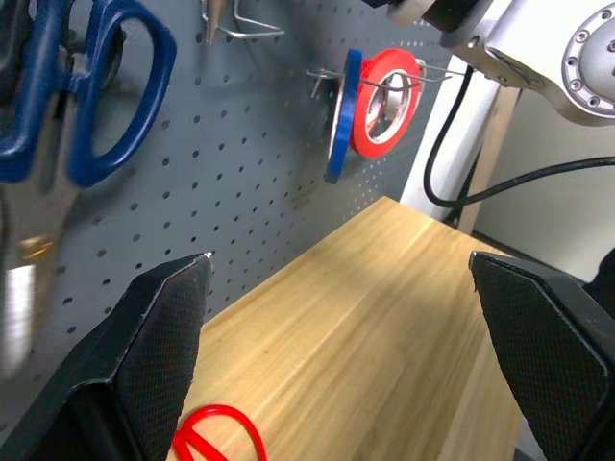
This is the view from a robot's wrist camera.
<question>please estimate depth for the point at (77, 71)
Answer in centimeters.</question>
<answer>Looks like 12.0 cm.</answer>
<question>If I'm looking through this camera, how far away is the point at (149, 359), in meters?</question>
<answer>About 0.067 m.</answer>
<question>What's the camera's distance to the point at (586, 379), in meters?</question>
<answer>Roughly 0.062 m.</answer>
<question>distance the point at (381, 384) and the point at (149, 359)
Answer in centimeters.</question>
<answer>They're about 31.9 cm apart.</answer>
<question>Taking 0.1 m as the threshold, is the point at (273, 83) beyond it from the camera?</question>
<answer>yes</answer>
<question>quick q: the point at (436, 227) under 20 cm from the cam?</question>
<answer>no</answer>
